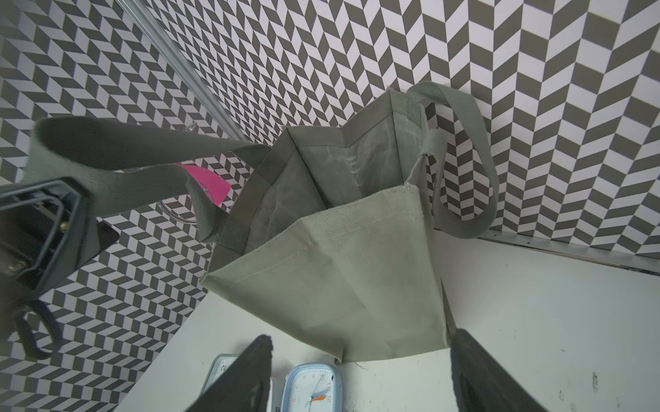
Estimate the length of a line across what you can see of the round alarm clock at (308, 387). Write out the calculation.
True span ≈ 9.9 cm
Opposite edges: (284, 387), (342, 387)
Span in the image = 342 − 284 = 58 px
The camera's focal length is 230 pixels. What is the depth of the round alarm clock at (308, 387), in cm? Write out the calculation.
Depth = focal length × true span ÷ span in the image = 230 × 9.9 ÷ 58 = 39.3 cm
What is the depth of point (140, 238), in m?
0.58
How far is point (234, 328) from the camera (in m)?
0.54
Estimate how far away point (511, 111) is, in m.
0.27
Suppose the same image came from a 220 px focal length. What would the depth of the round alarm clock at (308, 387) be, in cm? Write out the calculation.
Depth = focal length × true span ÷ span in the image = 220 × 9.9 ÷ 58 = 37.6 cm
